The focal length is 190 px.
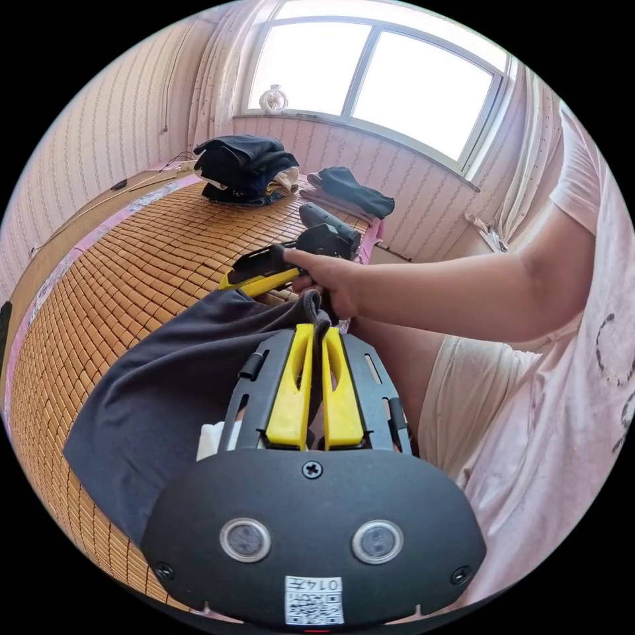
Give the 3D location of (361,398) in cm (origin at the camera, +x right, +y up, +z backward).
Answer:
(1.7, -3.1, -7.4)

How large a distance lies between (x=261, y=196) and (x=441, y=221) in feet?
5.065

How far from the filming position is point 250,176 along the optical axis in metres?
0.428

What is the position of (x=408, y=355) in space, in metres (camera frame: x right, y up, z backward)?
(0.143, -0.051, -0.282)

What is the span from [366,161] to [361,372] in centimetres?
174.5

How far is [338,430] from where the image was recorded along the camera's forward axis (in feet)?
0.205

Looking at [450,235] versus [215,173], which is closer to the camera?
[215,173]

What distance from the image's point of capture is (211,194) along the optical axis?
0.509 meters

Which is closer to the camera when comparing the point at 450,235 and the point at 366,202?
the point at 366,202

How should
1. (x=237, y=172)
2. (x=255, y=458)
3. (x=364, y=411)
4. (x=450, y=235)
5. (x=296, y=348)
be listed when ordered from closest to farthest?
(x=255, y=458) < (x=364, y=411) < (x=296, y=348) < (x=237, y=172) < (x=450, y=235)

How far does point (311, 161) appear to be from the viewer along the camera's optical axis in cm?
126.4

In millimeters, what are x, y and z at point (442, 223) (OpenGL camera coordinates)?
(1078, 885, -1291)

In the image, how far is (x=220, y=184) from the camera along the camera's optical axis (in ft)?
1.516

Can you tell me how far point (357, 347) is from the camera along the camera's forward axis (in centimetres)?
10.0

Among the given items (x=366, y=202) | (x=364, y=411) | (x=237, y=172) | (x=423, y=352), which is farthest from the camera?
(x=366, y=202)

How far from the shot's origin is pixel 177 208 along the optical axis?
486mm

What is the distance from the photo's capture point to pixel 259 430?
0.060m

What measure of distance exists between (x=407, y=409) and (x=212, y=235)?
601 millimetres

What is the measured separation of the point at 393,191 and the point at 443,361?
1624mm

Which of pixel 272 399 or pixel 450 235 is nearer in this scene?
pixel 272 399

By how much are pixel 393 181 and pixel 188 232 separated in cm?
155.0

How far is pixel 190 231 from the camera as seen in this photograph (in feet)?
1.383

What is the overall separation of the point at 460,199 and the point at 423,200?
330mm
